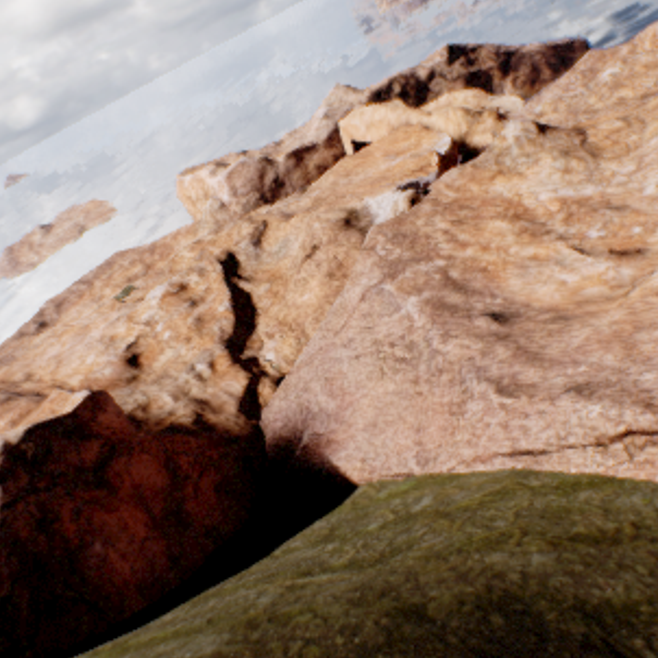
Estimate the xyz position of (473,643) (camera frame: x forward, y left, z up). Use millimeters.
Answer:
(11987, -2447, -5362)

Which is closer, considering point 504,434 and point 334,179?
point 504,434

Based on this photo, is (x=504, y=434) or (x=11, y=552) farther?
(x=504, y=434)

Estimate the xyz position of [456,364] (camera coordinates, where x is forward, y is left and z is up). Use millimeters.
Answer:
(26757, -4810, -1370)

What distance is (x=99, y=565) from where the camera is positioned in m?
19.8

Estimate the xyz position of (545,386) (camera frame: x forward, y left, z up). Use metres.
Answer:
(23.13, -7.07, -1.89)

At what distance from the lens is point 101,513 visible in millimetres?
21726

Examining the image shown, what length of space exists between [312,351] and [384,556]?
63.9ft

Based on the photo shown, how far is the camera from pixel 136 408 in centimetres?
3738

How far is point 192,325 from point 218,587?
26688 mm

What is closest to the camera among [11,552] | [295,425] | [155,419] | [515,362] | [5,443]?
[11,552]

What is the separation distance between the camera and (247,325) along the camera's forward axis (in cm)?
4356

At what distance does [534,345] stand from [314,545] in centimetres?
1076

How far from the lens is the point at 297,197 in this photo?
67.5 metres

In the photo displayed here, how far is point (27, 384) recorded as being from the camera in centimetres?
4702

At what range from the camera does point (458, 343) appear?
90.5 ft

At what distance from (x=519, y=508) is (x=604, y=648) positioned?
686cm

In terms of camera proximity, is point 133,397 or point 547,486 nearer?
point 547,486

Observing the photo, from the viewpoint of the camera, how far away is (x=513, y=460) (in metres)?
22.2

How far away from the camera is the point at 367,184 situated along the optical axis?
58644 mm

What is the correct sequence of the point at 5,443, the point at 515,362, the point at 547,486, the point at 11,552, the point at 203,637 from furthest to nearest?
the point at 515,362, the point at 5,443, the point at 547,486, the point at 11,552, the point at 203,637

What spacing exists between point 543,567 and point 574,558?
84cm

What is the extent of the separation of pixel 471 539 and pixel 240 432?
1800cm
